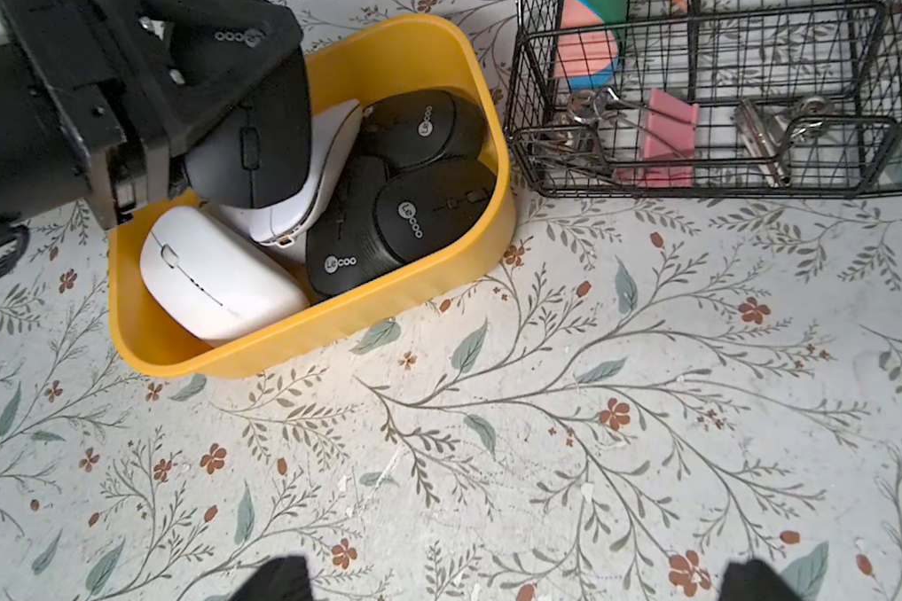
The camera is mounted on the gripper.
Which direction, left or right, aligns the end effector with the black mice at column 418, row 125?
left
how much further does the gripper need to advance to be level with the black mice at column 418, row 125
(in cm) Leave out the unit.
31.4
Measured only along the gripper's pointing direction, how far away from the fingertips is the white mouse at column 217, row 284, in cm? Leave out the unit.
24.1
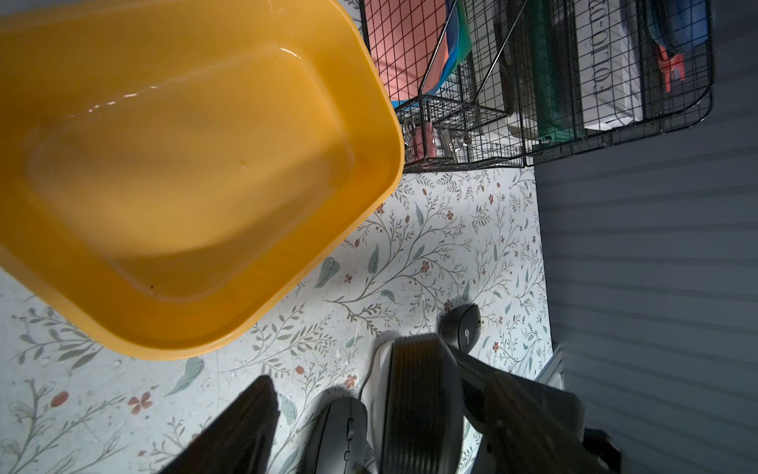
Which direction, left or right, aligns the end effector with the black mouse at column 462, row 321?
right
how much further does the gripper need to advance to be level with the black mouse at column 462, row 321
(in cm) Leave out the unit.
21.8
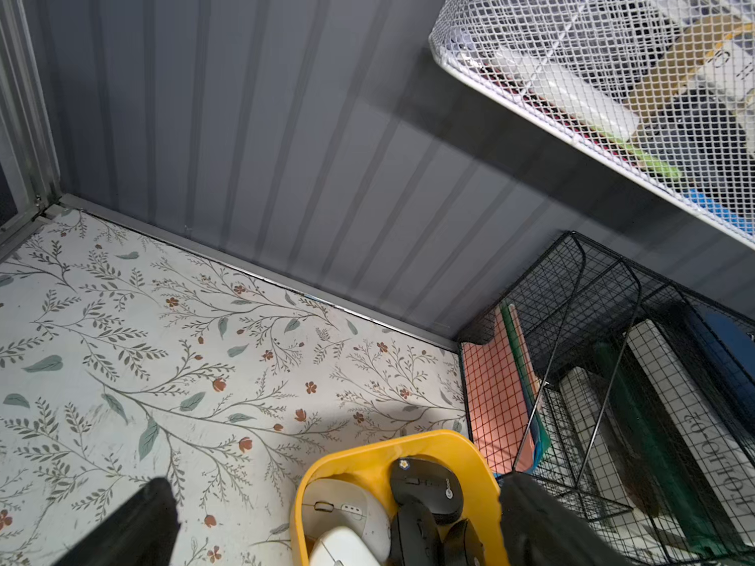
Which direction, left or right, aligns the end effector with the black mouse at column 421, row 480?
right
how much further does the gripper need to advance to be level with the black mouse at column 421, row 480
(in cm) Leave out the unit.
20.4
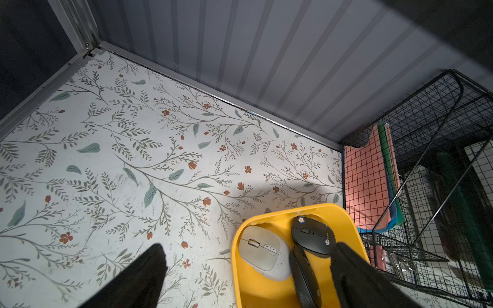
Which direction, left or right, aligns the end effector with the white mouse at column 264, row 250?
right
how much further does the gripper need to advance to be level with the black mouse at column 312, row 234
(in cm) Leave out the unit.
16.4
